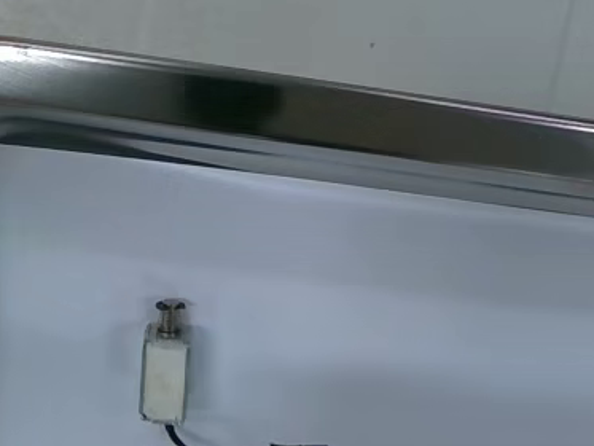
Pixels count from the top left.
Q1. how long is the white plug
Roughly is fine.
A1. 3 cm

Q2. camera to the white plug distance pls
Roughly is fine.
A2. 14 cm

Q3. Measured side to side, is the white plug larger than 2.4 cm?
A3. nope

